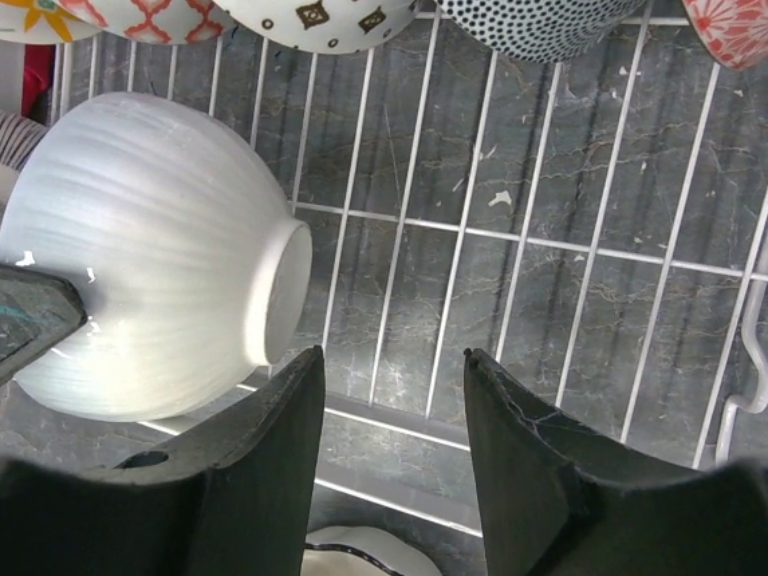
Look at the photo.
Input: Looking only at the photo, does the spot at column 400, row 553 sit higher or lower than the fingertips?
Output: lower
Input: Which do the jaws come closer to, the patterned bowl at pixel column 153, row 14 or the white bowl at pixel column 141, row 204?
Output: the white bowl
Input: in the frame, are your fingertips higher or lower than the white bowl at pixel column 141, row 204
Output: lower
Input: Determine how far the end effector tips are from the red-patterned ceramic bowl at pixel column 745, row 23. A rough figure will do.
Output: approximately 13 cm
